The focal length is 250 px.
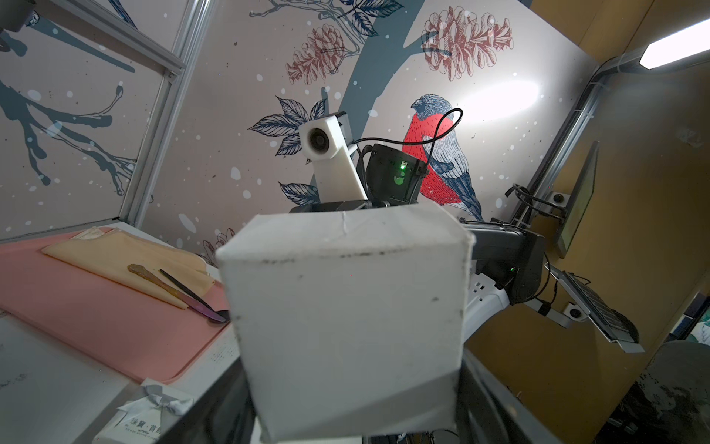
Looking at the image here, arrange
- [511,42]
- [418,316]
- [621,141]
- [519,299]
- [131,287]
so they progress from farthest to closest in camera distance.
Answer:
[621,141], [511,42], [131,287], [519,299], [418,316]

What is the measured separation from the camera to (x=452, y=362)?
7.8 centimetres

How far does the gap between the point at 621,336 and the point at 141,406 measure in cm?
86.3

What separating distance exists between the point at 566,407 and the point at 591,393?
0.330 ft

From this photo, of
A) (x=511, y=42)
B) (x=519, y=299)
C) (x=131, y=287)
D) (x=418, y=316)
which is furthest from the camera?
(x=511, y=42)

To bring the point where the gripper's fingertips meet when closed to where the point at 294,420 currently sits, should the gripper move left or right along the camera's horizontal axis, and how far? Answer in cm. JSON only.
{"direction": "left", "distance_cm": 1.9}

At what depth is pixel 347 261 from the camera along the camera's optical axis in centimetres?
6.7

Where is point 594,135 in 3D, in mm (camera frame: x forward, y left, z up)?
(714, -692, 220)

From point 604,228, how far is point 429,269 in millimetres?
1070

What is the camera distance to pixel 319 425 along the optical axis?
0.082 metres

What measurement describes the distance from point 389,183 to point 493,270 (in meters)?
0.296

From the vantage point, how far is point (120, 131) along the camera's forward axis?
60.5 centimetres

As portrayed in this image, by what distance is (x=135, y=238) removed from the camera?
1.968 ft

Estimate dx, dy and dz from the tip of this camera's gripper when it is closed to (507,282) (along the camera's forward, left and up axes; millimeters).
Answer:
(347, -274, -58)

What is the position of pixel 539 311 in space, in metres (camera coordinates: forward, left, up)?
(0.730, -0.545, -0.260)

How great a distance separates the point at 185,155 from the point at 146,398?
1.943ft

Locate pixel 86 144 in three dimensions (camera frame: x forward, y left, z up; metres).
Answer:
(0.546, 0.586, 0.148)

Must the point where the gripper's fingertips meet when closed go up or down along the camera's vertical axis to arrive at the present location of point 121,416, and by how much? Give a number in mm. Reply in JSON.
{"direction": "down", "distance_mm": 158}

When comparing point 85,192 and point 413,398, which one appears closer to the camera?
point 413,398

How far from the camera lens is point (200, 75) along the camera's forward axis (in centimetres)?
67.1

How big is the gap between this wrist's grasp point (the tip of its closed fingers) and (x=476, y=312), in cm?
41.8

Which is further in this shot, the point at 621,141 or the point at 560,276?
the point at 621,141

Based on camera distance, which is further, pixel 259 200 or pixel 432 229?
pixel 259 200

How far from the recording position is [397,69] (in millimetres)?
663

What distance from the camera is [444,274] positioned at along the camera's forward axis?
0.069m

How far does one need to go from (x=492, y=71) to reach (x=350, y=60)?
382mm

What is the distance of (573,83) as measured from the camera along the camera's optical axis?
0.684 meters
